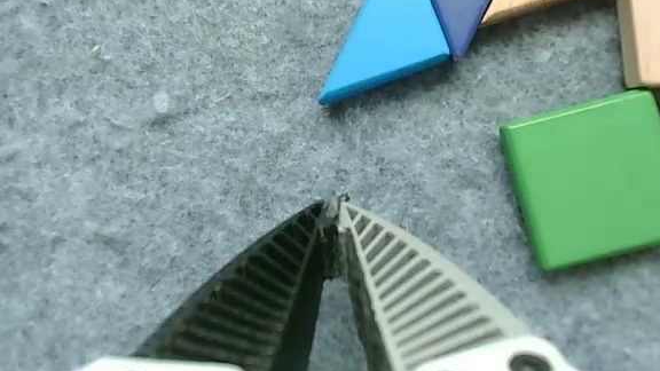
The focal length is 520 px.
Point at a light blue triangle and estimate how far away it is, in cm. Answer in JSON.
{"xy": [390, 26], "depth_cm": 12.6}
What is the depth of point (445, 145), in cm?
13.2
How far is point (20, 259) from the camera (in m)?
0.142
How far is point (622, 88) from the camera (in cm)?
12.8
